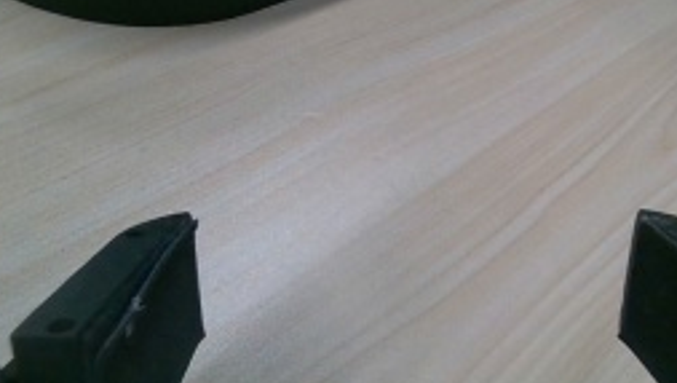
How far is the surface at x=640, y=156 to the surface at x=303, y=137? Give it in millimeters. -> 119 millimeters
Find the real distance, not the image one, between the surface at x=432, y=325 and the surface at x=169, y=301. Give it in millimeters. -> 83 millimeters
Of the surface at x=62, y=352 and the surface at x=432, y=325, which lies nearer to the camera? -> the surface at x=62, y=352
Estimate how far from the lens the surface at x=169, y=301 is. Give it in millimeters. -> 86 millimeters
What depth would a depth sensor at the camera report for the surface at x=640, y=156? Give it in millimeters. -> 199 millimeters
